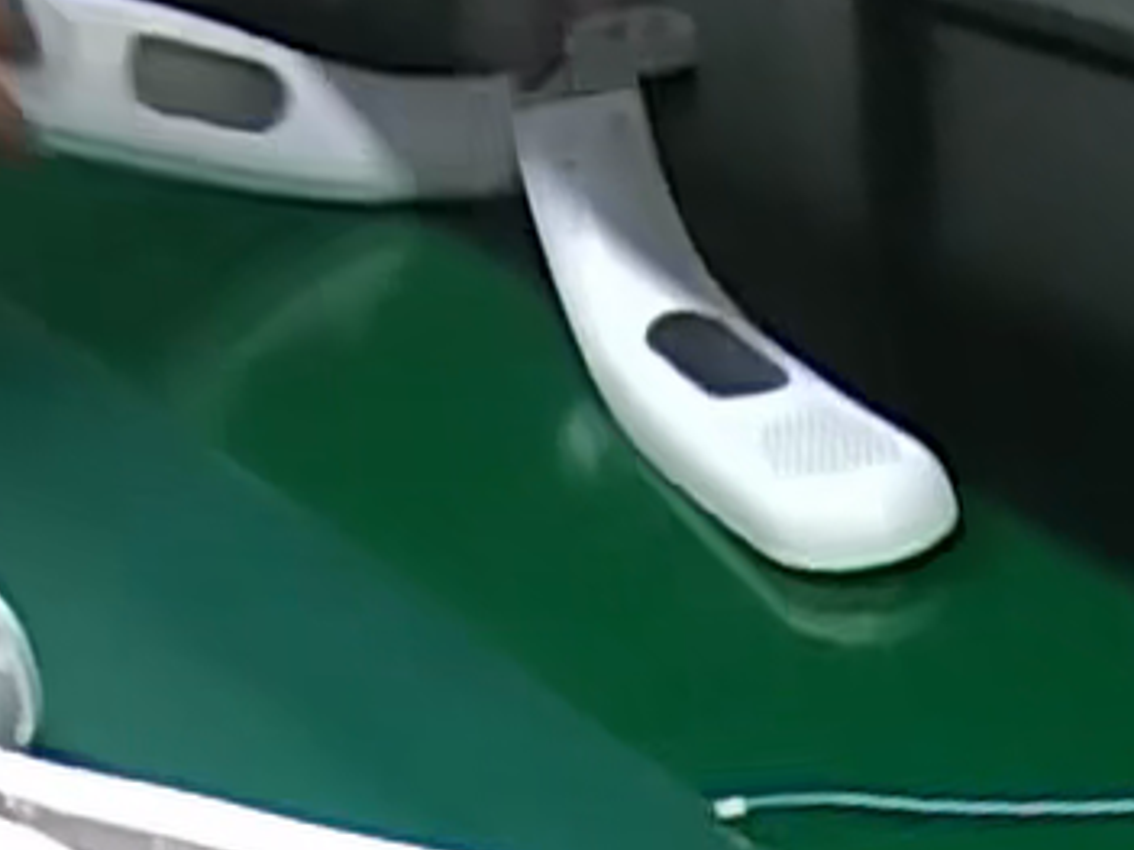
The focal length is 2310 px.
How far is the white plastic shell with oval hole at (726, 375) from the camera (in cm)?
63.3
